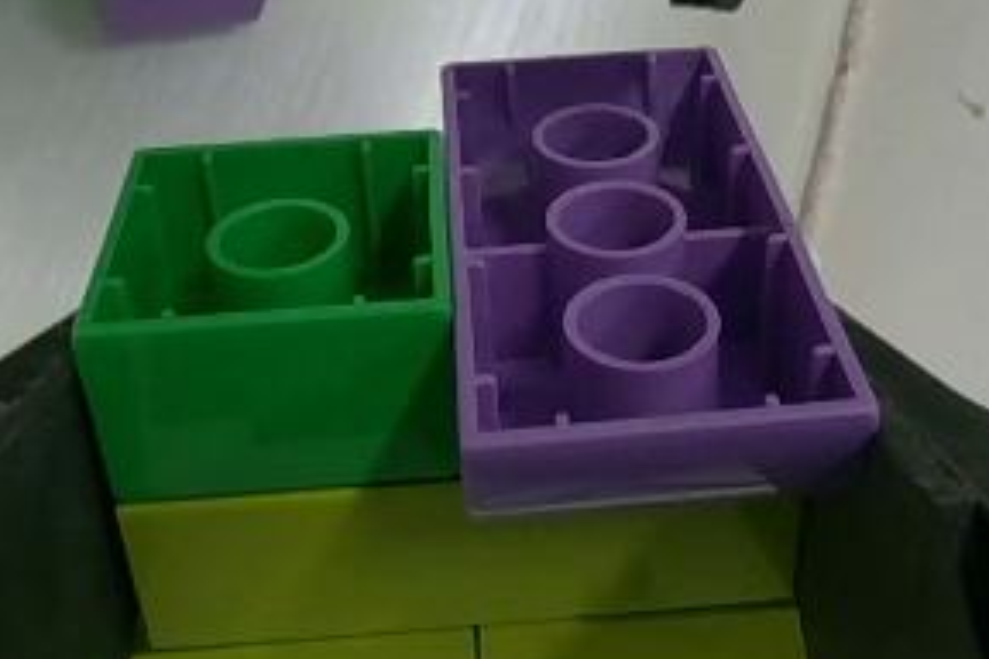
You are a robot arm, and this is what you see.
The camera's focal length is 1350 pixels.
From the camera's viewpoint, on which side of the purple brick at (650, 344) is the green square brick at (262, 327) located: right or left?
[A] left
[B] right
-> [A] left
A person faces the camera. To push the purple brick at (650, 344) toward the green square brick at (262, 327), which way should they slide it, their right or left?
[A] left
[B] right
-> [B] right
